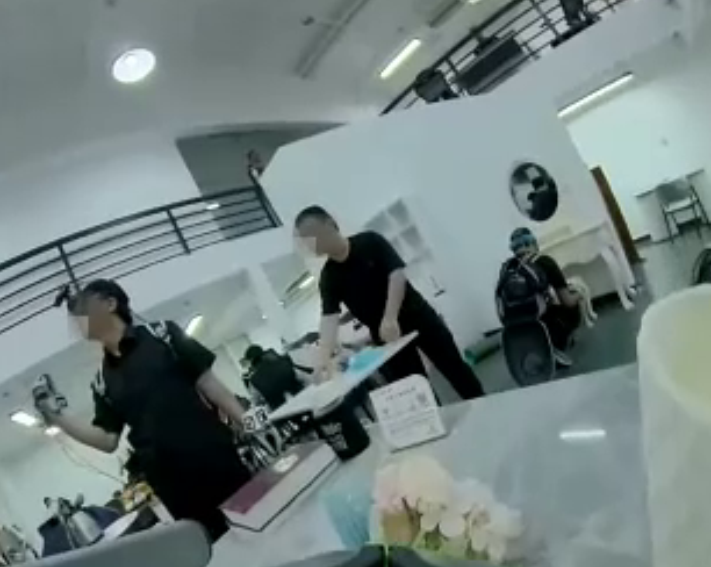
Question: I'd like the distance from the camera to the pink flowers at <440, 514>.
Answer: 0.21 m

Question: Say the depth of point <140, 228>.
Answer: 4.54 m

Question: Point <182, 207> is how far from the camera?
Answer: 4.97 m

